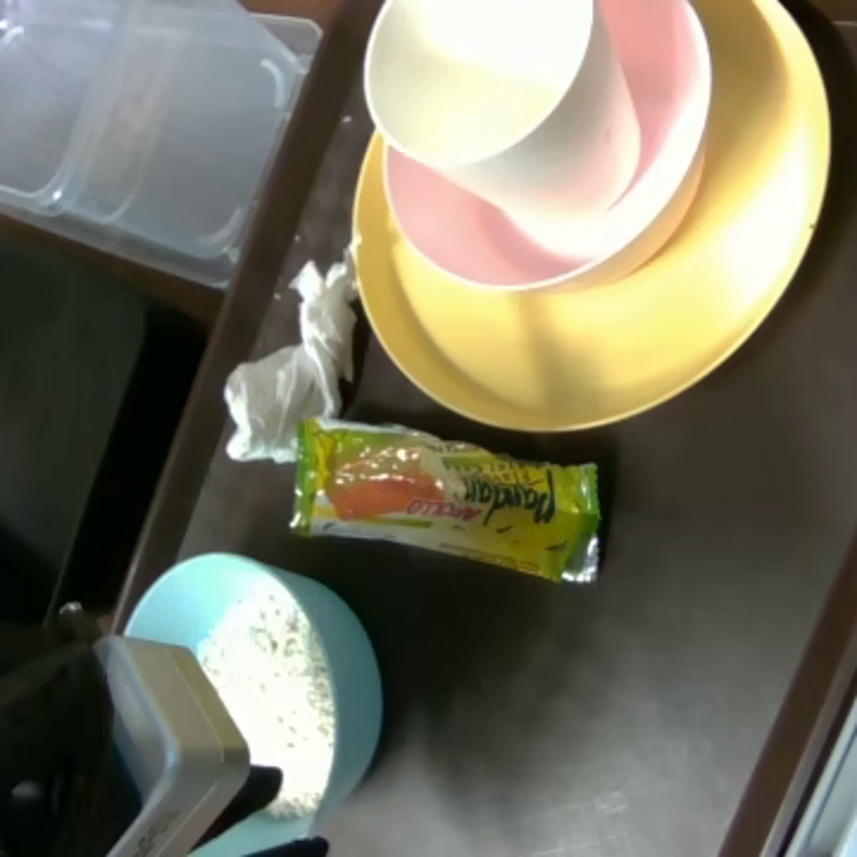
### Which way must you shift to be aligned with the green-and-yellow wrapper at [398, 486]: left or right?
Left

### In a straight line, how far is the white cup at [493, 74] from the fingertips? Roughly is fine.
About 8in

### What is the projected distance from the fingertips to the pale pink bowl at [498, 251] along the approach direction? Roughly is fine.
About 9in

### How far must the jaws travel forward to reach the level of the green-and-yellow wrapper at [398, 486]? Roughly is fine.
About 8in

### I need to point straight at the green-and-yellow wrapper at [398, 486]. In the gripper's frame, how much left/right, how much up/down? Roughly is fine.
Left by 1in; down by 3in

